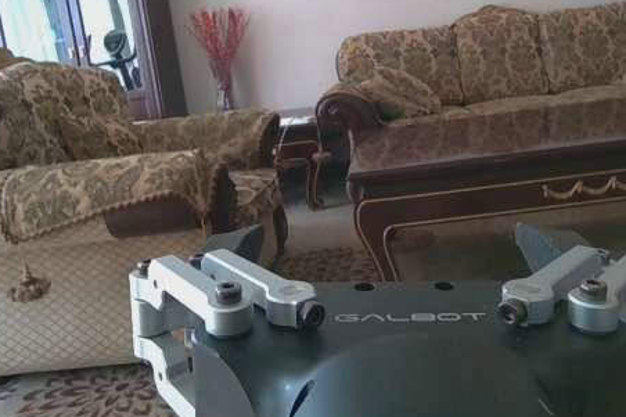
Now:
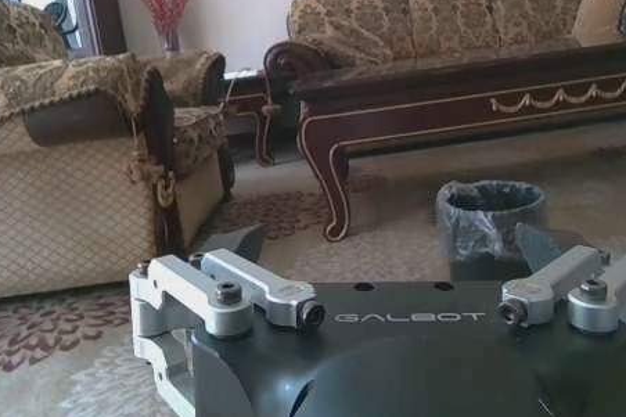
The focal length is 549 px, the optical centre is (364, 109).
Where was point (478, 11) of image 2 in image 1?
[527, 54]
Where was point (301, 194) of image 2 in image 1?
[351, 251]
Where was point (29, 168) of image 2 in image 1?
[106, 251]
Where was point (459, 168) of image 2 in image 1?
[506, 229]
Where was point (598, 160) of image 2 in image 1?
out of view
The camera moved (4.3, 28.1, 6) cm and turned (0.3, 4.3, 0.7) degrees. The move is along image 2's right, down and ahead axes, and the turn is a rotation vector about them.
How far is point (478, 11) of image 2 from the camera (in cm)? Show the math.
In image 1: (527, 54)
Lens distortion: small
With the camera's turn undone = (527, 54) rotated by (-0.3, -4.3, -0.7) degrees = (482, 56)
Shift in y = 56 − 11 = 45 px
Pixels from centre = 56 − 109 = -53 px
Depth = (focal length × move down − pixels from centre × move ahead) / shift = (549 × 28.1 − (-53) × 6) / 45 = (15426.9 − (-318)) / 45 = 15744.9 / 45 = 349.9 cm
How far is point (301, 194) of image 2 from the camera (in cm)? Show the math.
In image 1: (351, 251)
Lens distortion: small
With the camera's turn undone = (351, 251) rotated by (-0.3, -4.3, -0.7) degrees = (311, 255)
Shift in y = 255 − 194 = 61 px
Pixels from centre = 255 − 109 = 146 px
Depth = (focal length × move down − pixels from centre × move ahead) / shift = (549 × 28.1 − 146 × 6) / 61 = (15426.9 − 876) / 61 = 14550.9 / 61 = 238.5 cm
